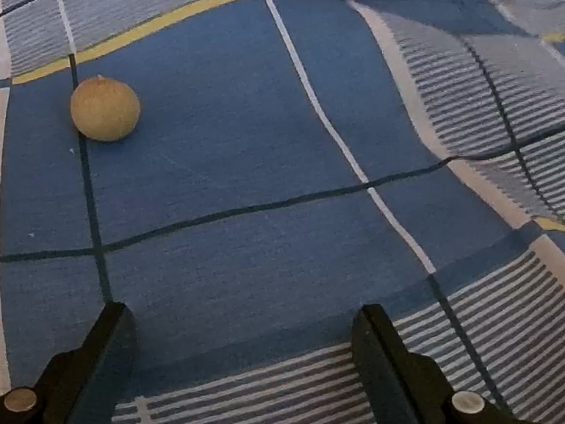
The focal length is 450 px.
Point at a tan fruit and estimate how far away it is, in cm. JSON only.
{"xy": [103, 108], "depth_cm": 15.9}
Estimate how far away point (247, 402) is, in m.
0.107
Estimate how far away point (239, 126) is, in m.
0.177
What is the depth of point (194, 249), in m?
0.139
